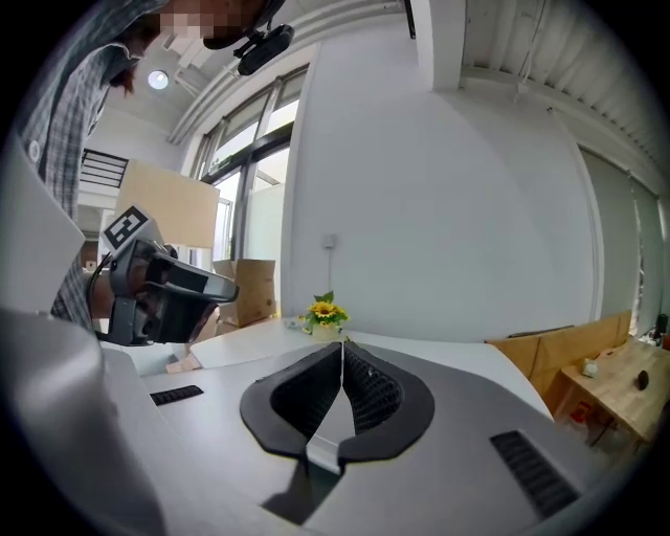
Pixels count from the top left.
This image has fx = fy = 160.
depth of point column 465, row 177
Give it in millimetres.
668 mm
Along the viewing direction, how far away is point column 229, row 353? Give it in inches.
19.1 in
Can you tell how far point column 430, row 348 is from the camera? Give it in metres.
0.560 m
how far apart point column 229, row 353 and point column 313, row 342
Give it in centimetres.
34.4 cm
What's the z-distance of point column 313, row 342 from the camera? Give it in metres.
0.645 m
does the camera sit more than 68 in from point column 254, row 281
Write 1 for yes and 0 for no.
0
